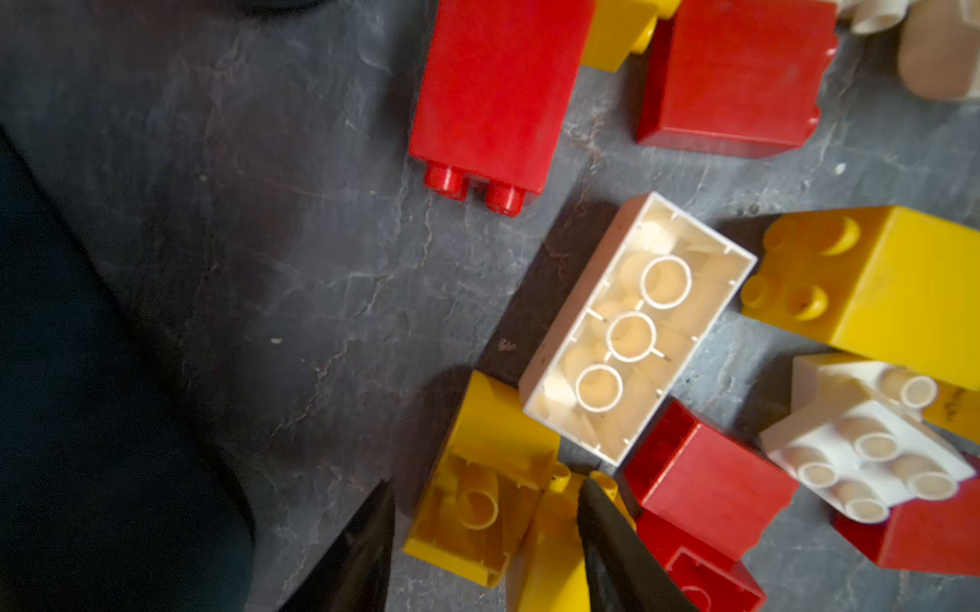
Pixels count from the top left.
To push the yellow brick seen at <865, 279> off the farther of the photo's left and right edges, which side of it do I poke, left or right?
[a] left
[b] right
[b] right
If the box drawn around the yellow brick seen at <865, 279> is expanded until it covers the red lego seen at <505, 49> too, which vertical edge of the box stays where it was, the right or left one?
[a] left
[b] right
[b] right
